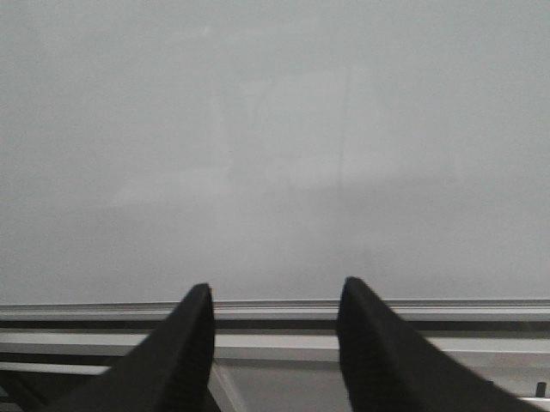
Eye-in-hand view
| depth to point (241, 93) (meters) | 0.27 |
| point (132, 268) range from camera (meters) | 0.38 |
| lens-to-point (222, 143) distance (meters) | 0.29 |
